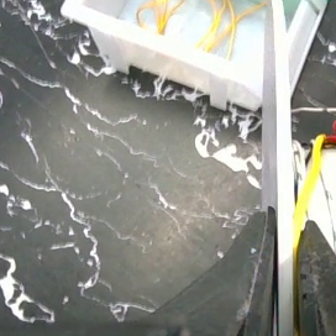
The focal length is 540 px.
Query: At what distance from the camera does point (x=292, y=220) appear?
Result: 11.8 cm
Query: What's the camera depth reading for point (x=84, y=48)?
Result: 49.3 cm
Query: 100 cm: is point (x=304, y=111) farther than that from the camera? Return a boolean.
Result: false
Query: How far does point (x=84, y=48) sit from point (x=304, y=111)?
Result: 20.0 cm
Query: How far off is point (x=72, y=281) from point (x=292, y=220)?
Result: 34.8 cm
